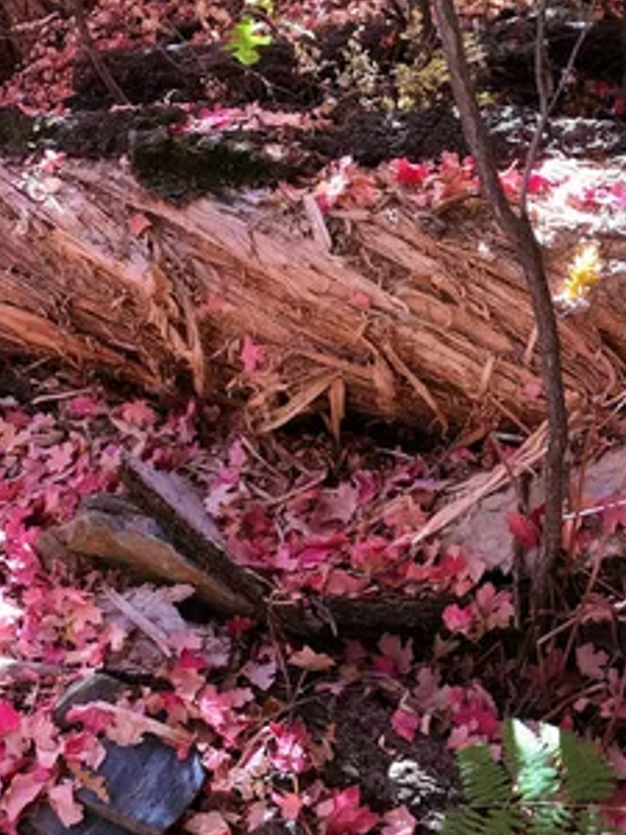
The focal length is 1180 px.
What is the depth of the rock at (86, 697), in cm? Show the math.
Opposite edges: (53, 715), (127, 684)
Real size ≈ 22.4 cm
Size in pixels = √((127 − 53)² + (715 − 684)²) = 80 px
Depth = focal length × real size ÷ size in pixels = 1180 × 22.4 ÷ 80 = 330.4 cm
